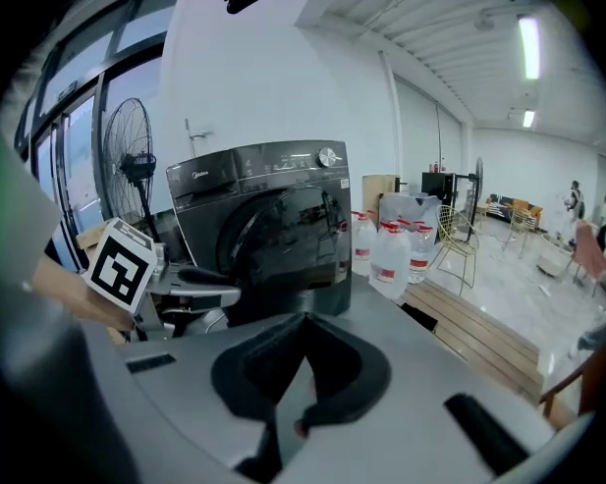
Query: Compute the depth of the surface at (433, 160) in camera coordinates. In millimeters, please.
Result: Roughly 2070 millimeters.
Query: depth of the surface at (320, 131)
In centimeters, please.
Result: Somewhere near 112.9 centimeters.
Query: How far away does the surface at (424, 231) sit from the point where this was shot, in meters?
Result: The surface at (424, 231) sits about 0.995 meters away.
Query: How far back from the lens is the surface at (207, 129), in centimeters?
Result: Roughly 83.2 centimeters.
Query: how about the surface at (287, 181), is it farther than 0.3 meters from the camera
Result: yes
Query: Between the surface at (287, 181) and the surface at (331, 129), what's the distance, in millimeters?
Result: That's roughly 1149 millimeters.
